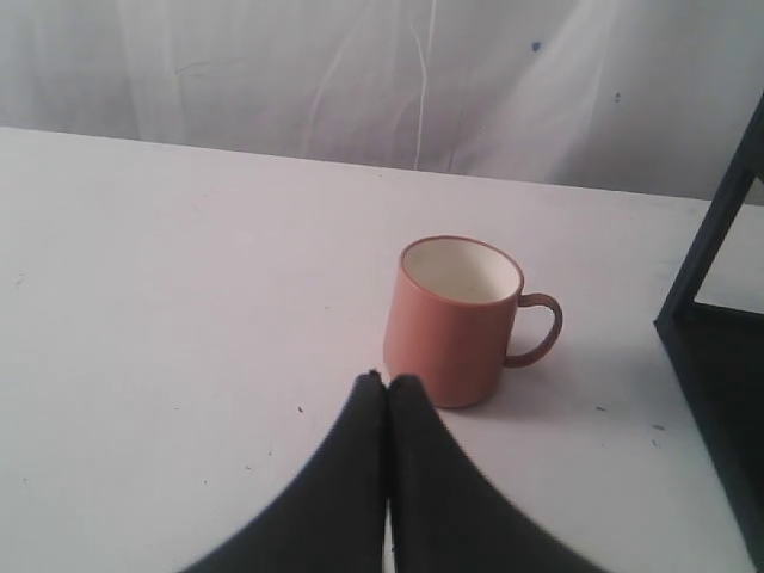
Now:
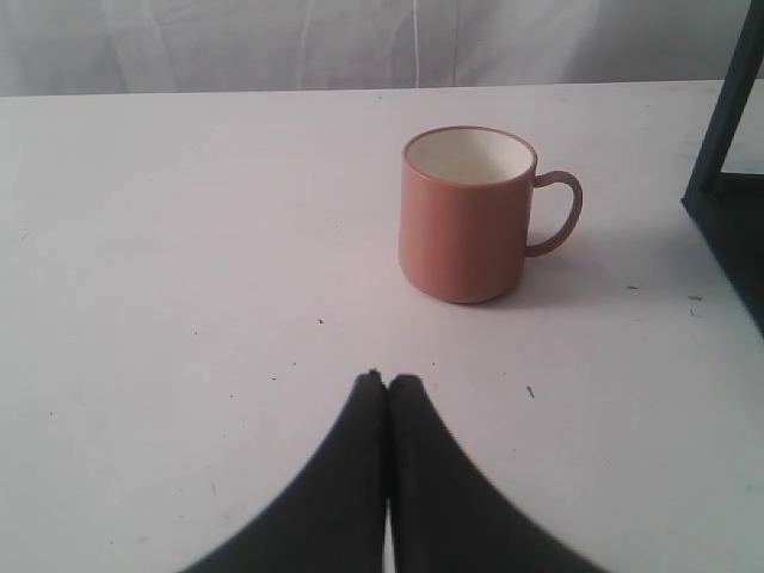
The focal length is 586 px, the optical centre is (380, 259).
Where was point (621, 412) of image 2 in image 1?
[578, 543]
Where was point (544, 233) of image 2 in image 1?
[525, 345]
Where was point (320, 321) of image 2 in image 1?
[300, 410]
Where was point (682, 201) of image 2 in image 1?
[654, 323]
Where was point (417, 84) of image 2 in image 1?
[417, 161]
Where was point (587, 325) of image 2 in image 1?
[555, 445]
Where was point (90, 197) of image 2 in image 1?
[89, 248]
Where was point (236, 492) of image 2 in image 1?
out of view
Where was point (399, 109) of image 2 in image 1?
[398, 189]
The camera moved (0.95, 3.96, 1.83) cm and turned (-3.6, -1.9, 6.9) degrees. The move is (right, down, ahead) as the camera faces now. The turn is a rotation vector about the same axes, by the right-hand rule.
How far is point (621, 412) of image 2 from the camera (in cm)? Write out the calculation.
Same point in image 1: (578, 543)
Lens distortion: small
Without the rotation = (578, 543) rotated by (3.6, 1.9, -6.9) degrees = (624, 476)
Disparity in y = 476 − 412 = 64 px
Pixels from centre = 476 − 259 = 217 px
Depth = (focal length × move down − pixels from centre × move ahead) ÷ disparity = (586 × 3.96 − 217 × 1.83) ÷ 64 = (2320.56 − 397.11) ÷ 64 = 1923.45 ÷ 64 = 30.1 cm
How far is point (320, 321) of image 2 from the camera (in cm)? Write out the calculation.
Same point in image 1: (300, 410)
Lens distortion: small
Without the rotation = (300, 410) rotated by (3.6, 1.9, -6.9) degrees = (337, 378)
Disparity in y = 378 − 321 = 57 px
Pixels from centre = 378 − 259 = 119 px
Depth = (focal length × move down − pixels from centre × move ahead) ÷ disparity = (586 × 3.96 − 119 × 1.83) ÷ 57 = (2320.56 − 217.77) ÷ 57 = 2102.79 ÷ 57 = 36.9 cm
